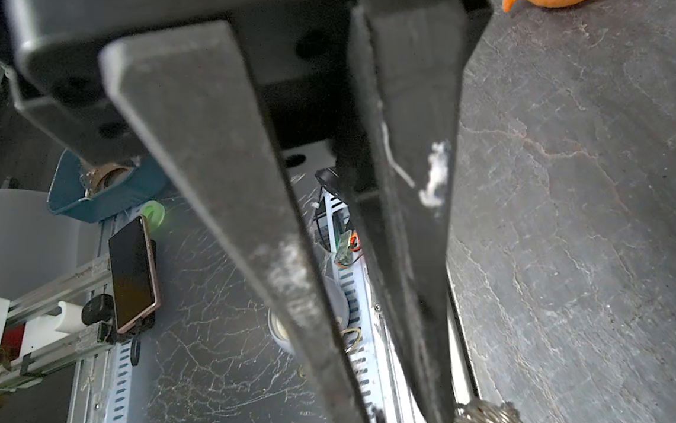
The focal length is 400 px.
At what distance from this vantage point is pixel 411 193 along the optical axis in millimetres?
75

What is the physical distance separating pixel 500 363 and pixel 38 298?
75.8cm

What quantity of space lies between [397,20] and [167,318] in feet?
1.98

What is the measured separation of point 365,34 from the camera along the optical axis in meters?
0.07

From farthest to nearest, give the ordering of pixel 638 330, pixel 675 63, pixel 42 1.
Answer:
pixel 675 63
pixel 638 330
pixel 42 1

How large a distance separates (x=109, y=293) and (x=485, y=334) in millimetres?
580

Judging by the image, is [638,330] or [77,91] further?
[638,330]

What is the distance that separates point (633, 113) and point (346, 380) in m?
0.45

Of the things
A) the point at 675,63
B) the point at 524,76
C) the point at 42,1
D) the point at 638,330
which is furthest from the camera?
the point at 524,76

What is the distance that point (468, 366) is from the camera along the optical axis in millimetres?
367

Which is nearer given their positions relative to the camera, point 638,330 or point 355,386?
point 355,386

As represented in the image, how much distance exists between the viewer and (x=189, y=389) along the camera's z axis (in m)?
0.52

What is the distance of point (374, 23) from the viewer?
73 millimetres

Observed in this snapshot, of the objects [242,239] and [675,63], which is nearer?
[242,239]

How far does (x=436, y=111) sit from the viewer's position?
0.247 feet

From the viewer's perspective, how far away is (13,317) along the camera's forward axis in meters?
0.76

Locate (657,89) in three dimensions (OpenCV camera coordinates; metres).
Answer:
(0.332, -0.118, 0.382)

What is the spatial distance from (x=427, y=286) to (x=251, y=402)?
0.45 meters

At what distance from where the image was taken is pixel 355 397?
0.07 metres

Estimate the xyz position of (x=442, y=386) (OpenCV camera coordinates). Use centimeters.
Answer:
(2.1, 3.3, 7.6)

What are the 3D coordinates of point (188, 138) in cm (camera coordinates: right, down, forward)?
(-2.4, -1.1, 7.1)

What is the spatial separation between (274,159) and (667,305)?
38.3cm

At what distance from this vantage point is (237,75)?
71 mm
